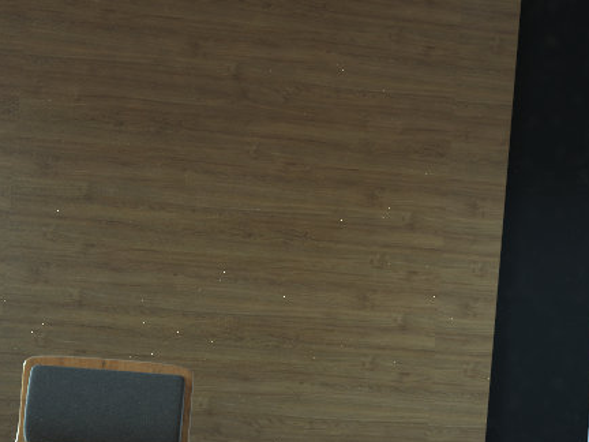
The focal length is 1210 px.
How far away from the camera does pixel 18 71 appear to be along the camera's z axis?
27.4 ft

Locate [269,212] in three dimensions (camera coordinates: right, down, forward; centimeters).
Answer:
(-17, -6, 841)

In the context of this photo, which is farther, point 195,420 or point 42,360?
point 195,420

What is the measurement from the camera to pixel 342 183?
8450 millimetres

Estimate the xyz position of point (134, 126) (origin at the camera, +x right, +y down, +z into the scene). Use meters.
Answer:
(-1.07, -0.64, 8.38)

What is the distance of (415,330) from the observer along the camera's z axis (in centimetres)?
842

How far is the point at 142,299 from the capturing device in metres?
8.33

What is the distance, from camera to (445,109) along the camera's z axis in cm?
852

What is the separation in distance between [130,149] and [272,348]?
1657 millimetres

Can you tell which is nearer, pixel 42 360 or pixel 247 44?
pixel 42 360

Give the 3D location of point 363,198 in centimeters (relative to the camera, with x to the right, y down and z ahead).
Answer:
(48, -16, 845)

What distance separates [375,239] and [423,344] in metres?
0.81

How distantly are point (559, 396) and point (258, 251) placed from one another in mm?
2407

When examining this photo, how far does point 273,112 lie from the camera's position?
8443mm

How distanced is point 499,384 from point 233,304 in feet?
6.50

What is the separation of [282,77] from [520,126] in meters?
1.73

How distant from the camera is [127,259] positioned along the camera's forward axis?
8343mm

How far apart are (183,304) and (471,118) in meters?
2.39

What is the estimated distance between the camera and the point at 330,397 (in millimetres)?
8368

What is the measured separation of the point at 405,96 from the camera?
8505 mm
